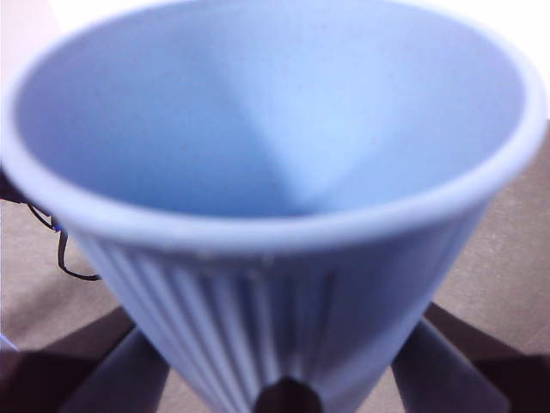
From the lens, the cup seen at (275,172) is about 12.3 centimeters away.
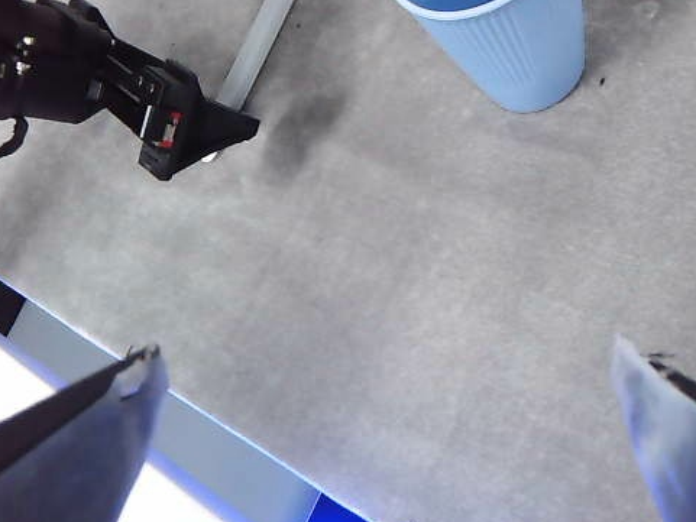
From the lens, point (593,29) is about 34.1 centimeters away.
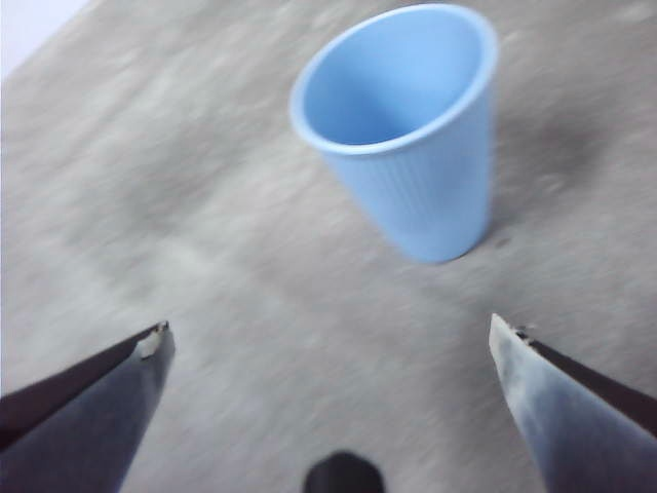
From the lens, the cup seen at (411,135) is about 16.4 centimeters away.
